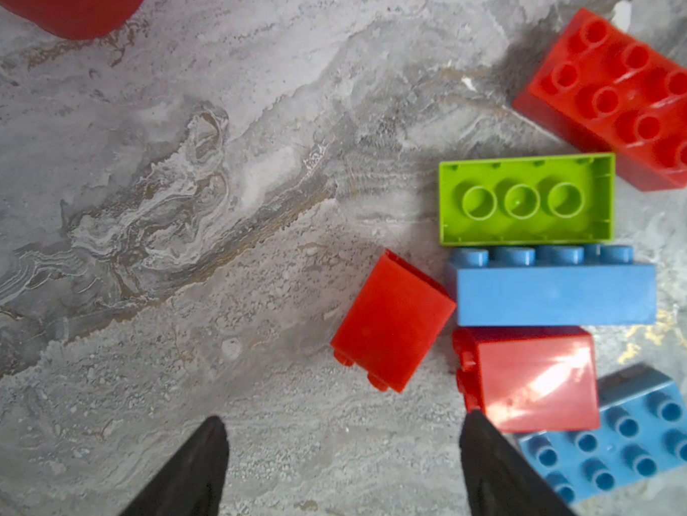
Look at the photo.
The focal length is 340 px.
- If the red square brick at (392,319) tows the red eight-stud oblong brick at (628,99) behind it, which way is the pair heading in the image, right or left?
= left
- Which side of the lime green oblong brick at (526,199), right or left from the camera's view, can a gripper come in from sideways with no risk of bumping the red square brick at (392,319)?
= right
